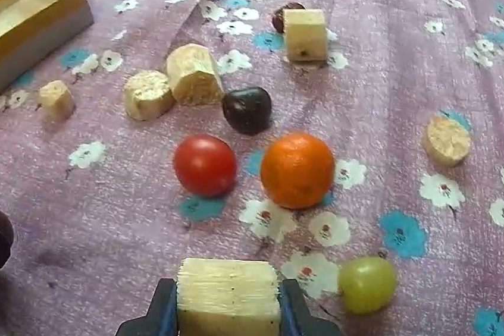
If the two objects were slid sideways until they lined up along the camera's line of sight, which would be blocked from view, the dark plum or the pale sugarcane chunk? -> the dark plum
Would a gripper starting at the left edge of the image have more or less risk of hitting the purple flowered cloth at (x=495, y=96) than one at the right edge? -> less
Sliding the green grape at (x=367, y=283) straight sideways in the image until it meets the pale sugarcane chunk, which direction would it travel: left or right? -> left
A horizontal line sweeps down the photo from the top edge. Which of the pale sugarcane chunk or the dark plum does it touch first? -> the dark plum
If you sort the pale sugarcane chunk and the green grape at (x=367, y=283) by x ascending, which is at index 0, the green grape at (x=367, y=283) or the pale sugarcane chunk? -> the pale sugarcane chunk
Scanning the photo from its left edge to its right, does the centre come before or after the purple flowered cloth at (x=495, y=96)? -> before
